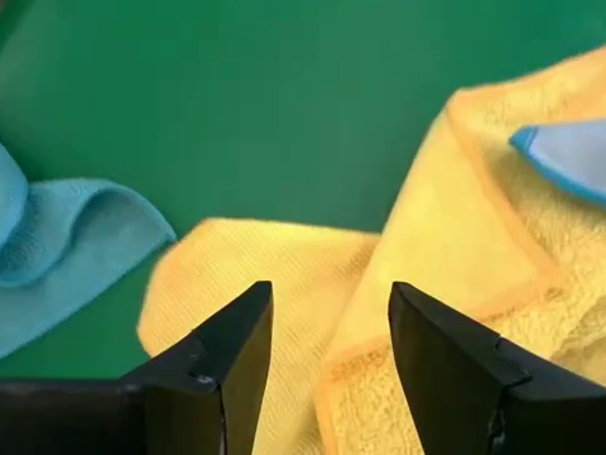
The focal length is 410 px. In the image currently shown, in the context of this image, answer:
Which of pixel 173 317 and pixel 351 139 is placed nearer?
pixel 173 317

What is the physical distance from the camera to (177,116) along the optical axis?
7.76 inches

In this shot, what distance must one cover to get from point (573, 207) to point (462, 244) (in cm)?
4.2

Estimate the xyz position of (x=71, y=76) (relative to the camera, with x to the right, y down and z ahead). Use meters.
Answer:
(-0.121, -0.079, 0.206)

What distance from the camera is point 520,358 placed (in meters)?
0.066

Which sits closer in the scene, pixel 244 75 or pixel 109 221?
pixel 109 221

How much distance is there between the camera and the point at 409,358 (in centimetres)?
9.0

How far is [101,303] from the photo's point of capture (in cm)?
17.3

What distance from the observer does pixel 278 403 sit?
153 mm

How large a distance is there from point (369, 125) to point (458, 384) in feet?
0.471

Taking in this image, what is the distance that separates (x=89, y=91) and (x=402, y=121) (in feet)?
0.515

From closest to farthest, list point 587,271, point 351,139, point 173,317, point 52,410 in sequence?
point 52,410, point 587,271, point 173,317, point 351,139

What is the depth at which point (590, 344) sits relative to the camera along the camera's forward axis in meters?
0.143

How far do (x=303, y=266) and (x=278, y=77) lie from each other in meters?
0.096

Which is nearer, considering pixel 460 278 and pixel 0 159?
pixel 460 278

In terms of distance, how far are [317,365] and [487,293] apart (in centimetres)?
6.6

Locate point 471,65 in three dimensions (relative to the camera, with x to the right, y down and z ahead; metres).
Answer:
(0.080, -0.078, 0.199)

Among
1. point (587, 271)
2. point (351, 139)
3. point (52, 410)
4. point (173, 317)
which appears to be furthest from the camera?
point (351, 139)

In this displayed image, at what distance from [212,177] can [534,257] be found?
0.437 feet

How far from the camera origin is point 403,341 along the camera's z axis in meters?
0.093

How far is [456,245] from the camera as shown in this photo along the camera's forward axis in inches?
5.78

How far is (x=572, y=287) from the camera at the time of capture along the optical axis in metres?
0.140

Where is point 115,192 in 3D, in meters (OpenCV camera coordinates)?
(-0.082, -0.015, 0.174)
